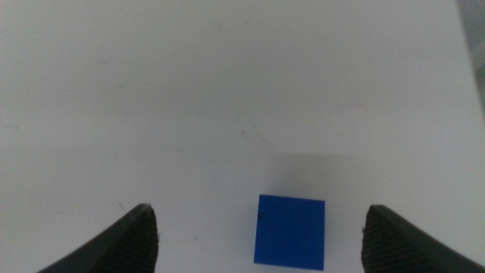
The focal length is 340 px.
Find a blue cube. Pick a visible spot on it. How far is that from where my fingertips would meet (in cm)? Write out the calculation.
Where the fingertips would meet: pixel (258, 230), depth: about 11.9 cm
Blue cube: pixel (290, 230), depth: about 24.5 cm
Ahead = object depth - fingertip depth = 24.5 - 11.9 = 12.6 cm
Right of the fingertips: about 3.1 cm
Down from the fingertips: about 3.4 cm
Total distance = sqrt(ahead^2 + right^2 + down^2) = sqrt(12.6^2 + 3.1^2 + 3.4^2) = 13.4 cm
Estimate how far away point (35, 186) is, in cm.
32.9
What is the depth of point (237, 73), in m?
0.36
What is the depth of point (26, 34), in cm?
39.7
